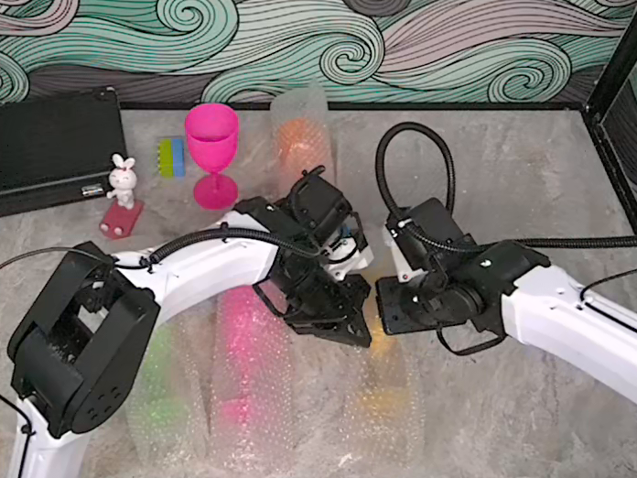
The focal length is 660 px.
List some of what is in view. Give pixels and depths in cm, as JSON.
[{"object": "green blue small block", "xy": [169, 155], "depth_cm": 114.5}, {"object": "black case box", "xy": [66, 146], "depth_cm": 117.7}]
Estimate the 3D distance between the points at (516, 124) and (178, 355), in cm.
74.8
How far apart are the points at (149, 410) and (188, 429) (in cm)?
5.1
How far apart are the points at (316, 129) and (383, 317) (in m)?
0.398
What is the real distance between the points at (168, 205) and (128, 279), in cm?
56.5
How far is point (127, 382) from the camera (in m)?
0.531
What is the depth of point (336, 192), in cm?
75.7
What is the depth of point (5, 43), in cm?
116.7
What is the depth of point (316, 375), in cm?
90.9
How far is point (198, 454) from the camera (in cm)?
83.2
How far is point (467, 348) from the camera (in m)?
0.711
